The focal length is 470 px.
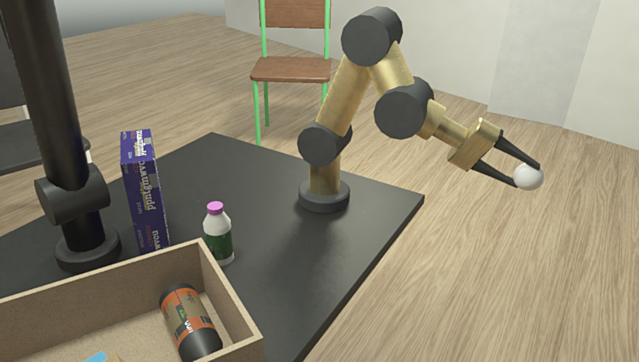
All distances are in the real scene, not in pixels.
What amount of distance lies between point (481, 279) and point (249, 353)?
140.7 cm

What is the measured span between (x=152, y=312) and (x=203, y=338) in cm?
17.7

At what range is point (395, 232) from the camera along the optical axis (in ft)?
3.487

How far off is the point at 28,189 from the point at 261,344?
220.9cm

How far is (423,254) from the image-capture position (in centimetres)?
196.1

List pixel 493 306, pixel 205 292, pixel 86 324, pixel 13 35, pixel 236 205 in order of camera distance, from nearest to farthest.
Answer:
1. pixel 13 35
2. pixel 86 324
3. pixel 205 292
4. pixel 236 205
5. pixel 493 306

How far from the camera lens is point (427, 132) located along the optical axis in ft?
2.982

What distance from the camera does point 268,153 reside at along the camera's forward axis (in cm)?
139.3

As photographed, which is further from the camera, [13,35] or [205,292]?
[205,292]

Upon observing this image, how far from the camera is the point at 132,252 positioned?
983 millimetres

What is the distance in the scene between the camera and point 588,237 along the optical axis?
2087 millimetres

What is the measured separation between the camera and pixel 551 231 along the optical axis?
6.961 feet

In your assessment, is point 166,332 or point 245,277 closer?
point 166,332

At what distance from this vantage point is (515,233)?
6.896 feet

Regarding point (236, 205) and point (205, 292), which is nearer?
point (205, 292)

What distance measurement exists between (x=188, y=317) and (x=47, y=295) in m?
0.216

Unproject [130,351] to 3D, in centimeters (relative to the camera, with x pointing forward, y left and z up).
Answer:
(75.9, 30.6, -27.6)

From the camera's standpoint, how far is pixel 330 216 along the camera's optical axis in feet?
3.639

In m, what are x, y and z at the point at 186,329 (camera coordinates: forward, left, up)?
(0.720, 0.205, -0.229)

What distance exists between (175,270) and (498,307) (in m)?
1.297

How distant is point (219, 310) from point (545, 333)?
50.05 inches

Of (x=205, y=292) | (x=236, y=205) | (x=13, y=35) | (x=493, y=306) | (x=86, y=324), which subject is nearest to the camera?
(x=13, y=35)

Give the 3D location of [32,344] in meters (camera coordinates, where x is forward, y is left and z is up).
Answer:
(0.744, 0.456, -0.259)
